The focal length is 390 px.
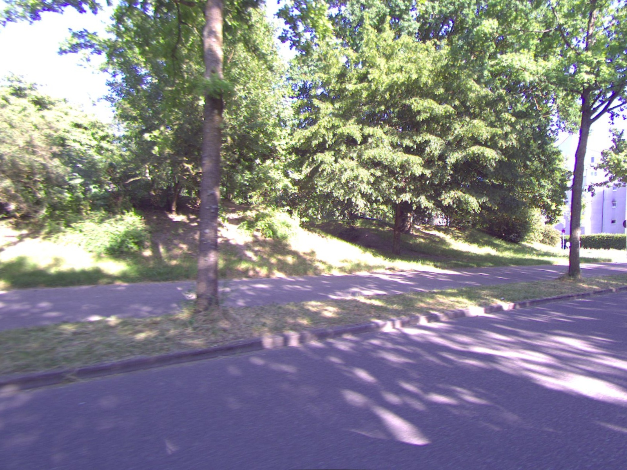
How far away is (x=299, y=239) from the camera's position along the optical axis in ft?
48.1

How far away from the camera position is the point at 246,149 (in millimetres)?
15790

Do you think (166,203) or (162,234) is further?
(166,203)

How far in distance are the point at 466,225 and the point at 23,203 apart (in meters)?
28.4

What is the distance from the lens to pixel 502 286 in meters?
10.4

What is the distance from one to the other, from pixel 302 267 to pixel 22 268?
7189 millimetres

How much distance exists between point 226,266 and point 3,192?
6202mm

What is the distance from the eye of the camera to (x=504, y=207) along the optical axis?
15.3m

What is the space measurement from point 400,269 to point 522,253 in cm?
1345

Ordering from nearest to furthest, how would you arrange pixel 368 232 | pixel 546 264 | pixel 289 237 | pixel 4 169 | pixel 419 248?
pixel 4 169 < pixel 289 237 < pixel 546 264 < pixel 419 248 < pixel 368 232

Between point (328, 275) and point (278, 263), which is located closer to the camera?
point (328, 275)

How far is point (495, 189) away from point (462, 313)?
849 centimetres

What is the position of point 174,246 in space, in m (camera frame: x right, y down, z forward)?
(-4.30, 0.36, 12.29)

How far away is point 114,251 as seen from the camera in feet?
37.0

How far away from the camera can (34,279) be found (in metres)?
8.98

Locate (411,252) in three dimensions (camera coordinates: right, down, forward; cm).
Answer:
(497, 86, 1921)

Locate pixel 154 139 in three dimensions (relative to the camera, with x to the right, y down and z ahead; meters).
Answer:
(-4.77, -2.78, 11.97)

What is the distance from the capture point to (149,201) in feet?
48.2

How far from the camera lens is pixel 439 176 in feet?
43.7

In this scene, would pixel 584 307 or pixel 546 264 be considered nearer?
pixel 584 307

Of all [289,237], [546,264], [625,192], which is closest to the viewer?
[289,237]

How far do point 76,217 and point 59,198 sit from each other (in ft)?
4.65

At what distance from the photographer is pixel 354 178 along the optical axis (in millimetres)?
14127
